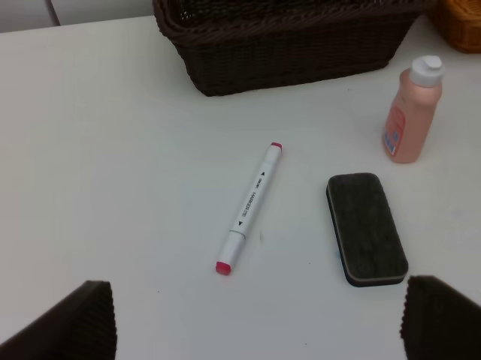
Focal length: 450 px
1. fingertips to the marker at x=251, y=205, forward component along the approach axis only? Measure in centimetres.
30 centimetres
